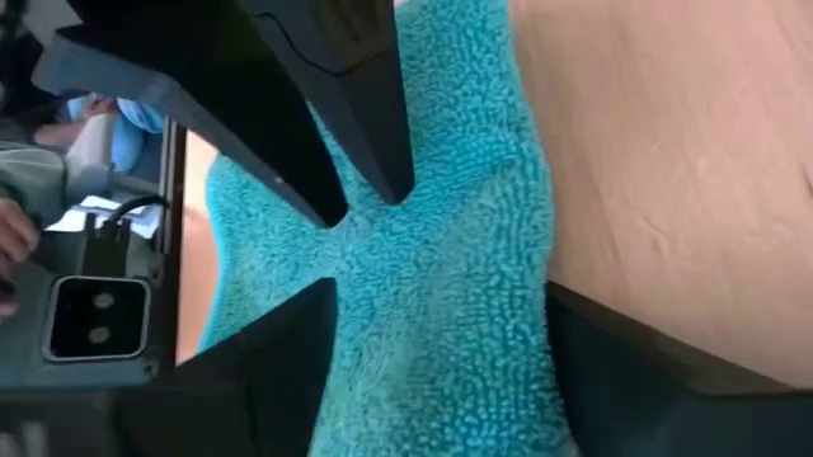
<question>what in-plane offset gets the end effector aligned with the teal towel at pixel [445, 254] in the wrist cam view
Answer in centimeters. Just the number. Use signs: + is right and down.</question>
<answer>[-0.1, -1.2]</answer>
